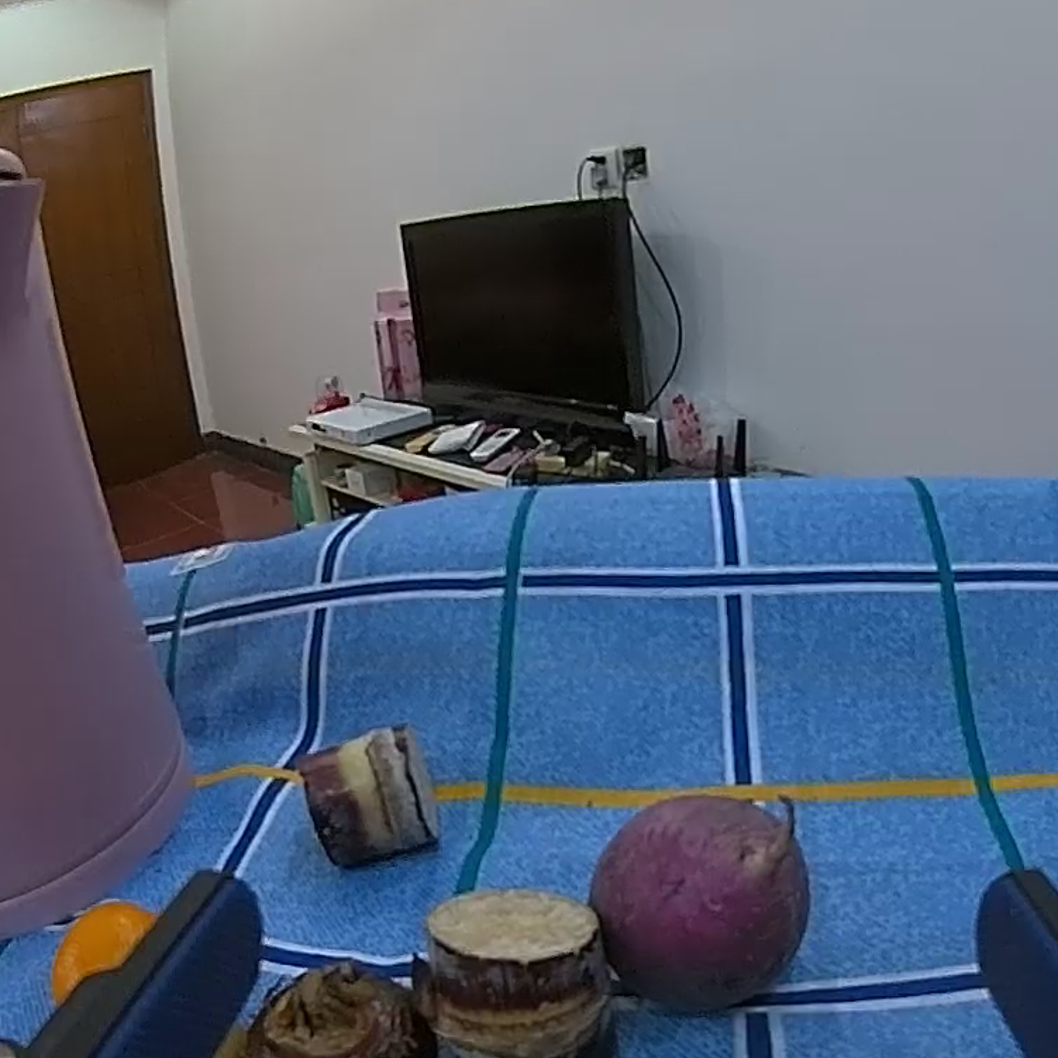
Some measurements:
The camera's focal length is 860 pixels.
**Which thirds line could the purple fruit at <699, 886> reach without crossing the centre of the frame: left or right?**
right

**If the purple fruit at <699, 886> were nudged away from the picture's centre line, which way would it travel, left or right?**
right

